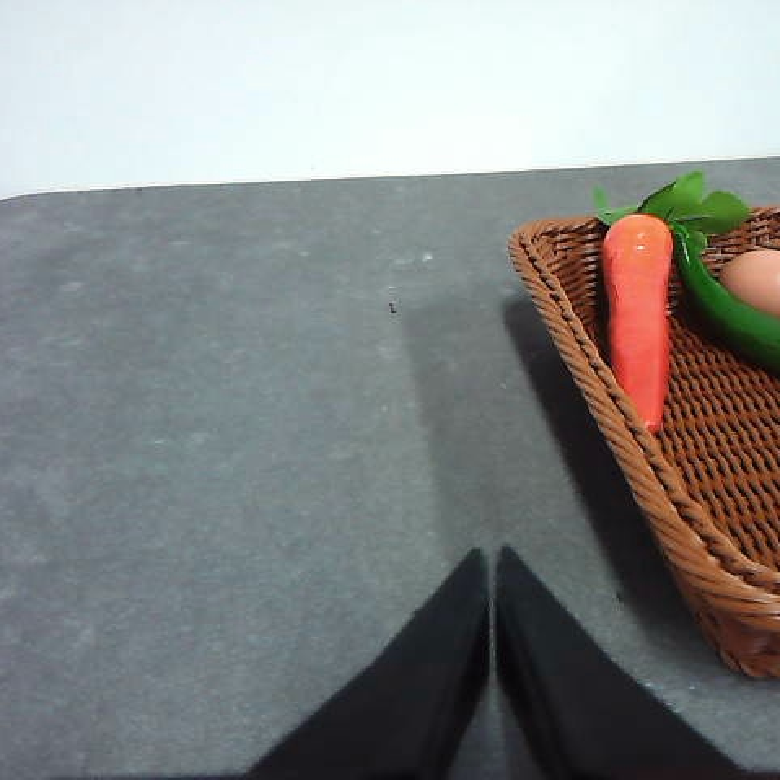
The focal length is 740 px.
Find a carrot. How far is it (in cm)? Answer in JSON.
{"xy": [637, 243], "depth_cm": 39.0}
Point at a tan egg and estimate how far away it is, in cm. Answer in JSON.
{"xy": [775, 282], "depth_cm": 40.4}
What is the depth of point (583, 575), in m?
0.28
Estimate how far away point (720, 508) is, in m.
0.30
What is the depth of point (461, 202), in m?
0.66
